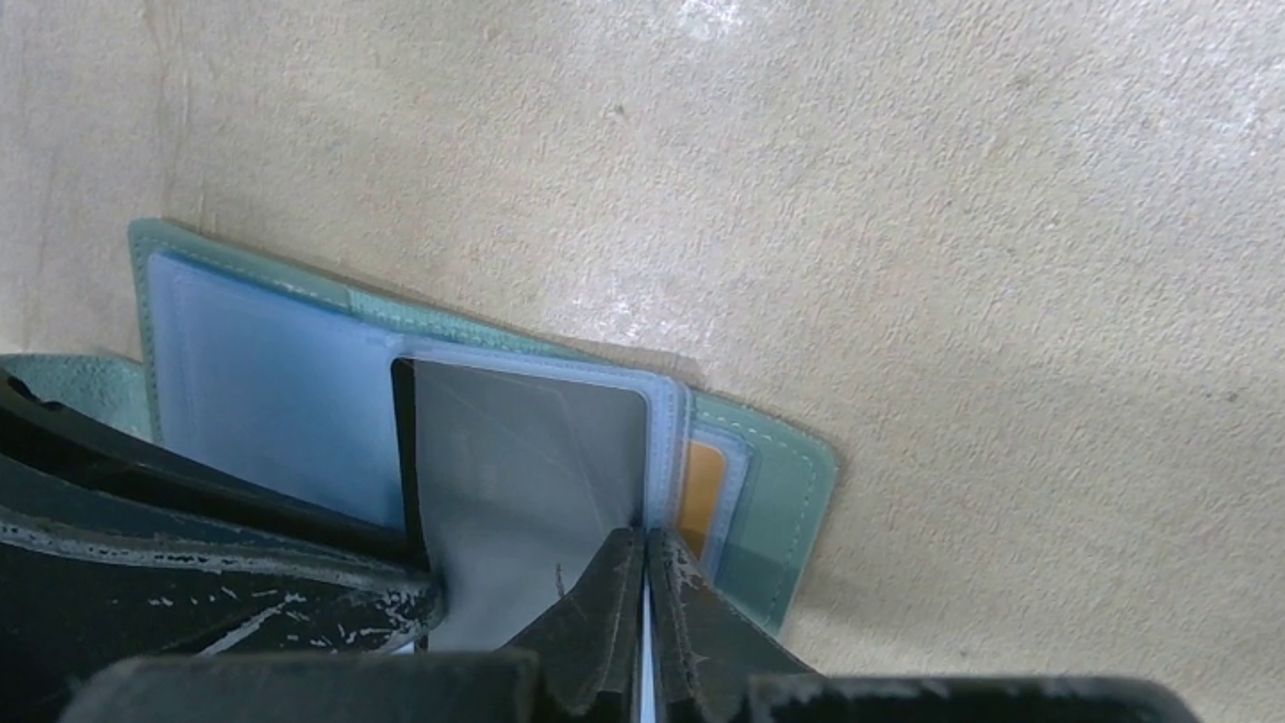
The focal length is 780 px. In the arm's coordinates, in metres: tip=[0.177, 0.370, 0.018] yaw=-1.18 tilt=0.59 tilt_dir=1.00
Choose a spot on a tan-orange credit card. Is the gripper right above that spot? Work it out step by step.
Tan-orange credit card: pixel (704, 459)
Spot straight below the gripper: (665, 532)
Offset right in the image ≈ 0.009 m
Offset up in the image ≈ 0.018 m
Image right, in the arm's axes = (cos(yaw), sin(yaw)) = (cos(-1.18), sin(-1.18)) = (0.381, -0.925)
Image up, in the arm's axes = (-sin(yaw), cos(yaw)) = (0.925, 0.381)
Move = offset right × image right + offset up × image up = 0.009 × (0.381, -0.925) + 0.018 × (0.925, 0.381) = (0.020, -0.001) m
New position = tip + move = (0.177, 0.370) + (0.020, -0.001) = (0.197, 0.369) m
Distance to move = √(0.020² + (-0.001)²) = 0.02002 m
Lined up (within 0.02 m)? 0.02002 ≥ 0.02, so no
